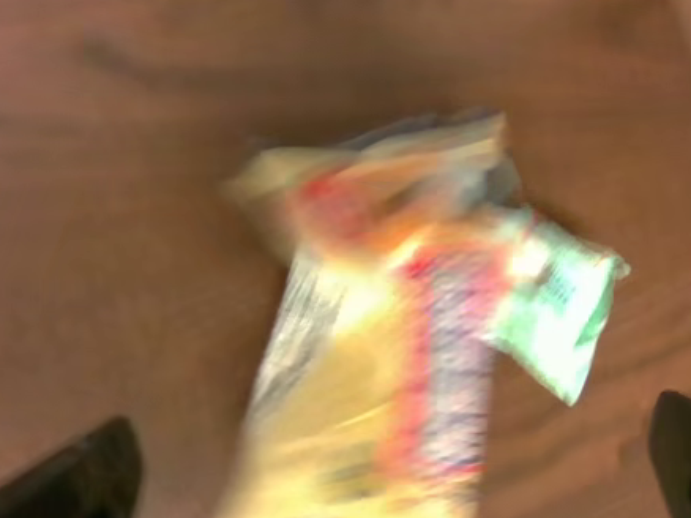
What's the range from the camera to the green packet at <552, 310>? In cm, please.
24.4 cm
L/R offset to the green packet at <552, 310> from the tips? In cm, please.
right 8.1 cm
